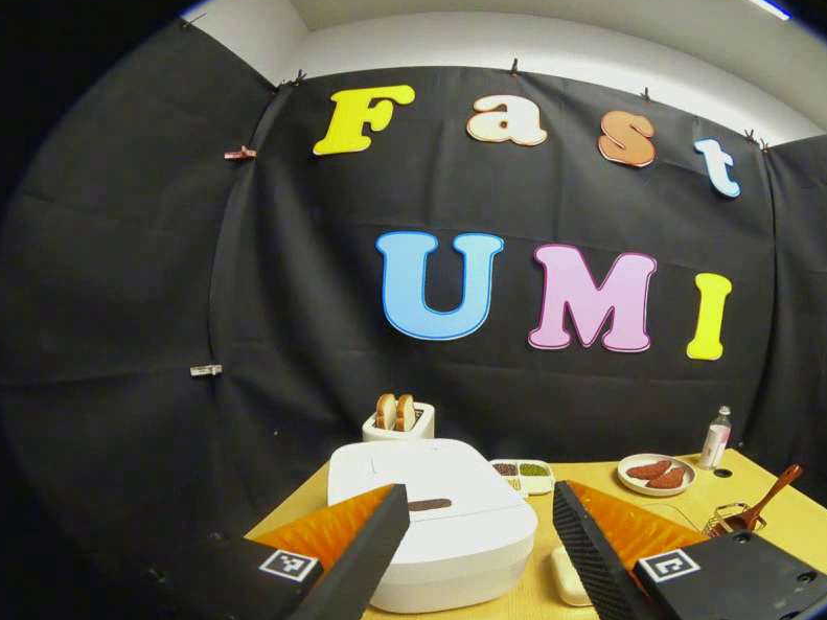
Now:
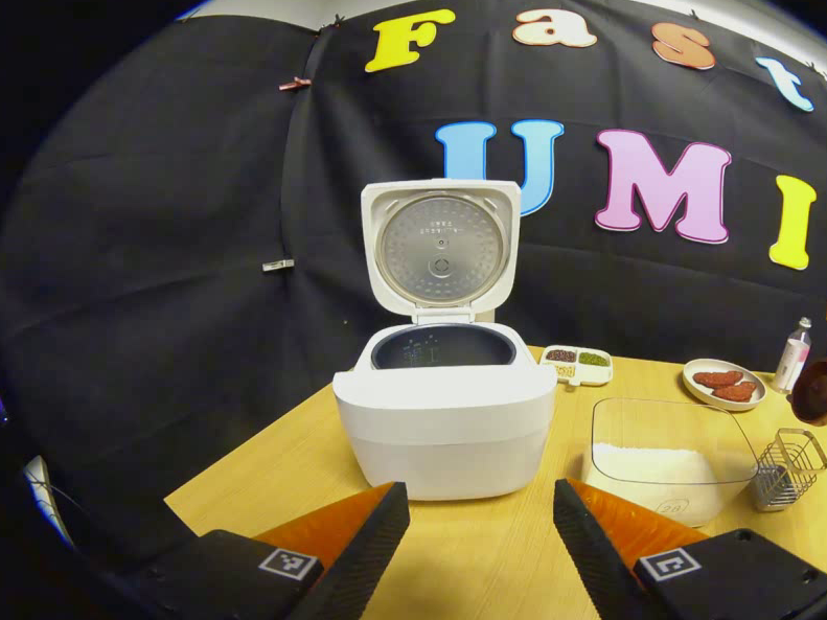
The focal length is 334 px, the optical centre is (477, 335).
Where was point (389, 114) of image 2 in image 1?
[330, 211]
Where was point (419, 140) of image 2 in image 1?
[359, 247]
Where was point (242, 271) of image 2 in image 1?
[170, 373]
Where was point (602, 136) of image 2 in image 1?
[539, 252]
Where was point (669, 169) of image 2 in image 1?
[599, 284]
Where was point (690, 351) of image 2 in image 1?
[620, 451]
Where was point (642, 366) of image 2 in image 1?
[579, 470]
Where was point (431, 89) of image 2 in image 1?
[377, 188]
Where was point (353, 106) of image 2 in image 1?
[295, 194]
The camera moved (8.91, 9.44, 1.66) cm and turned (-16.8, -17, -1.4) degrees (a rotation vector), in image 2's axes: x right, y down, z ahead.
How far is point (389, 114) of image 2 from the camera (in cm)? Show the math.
In image 1: (330, 211)
Lens distortion: too large to triangulate
Depth by eye ≈ 74.3 cm
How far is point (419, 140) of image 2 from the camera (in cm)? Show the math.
In image 1: (359, 247)
Lens distortion: too large to triangulate
Depth by eye ≈ 76.3 cm
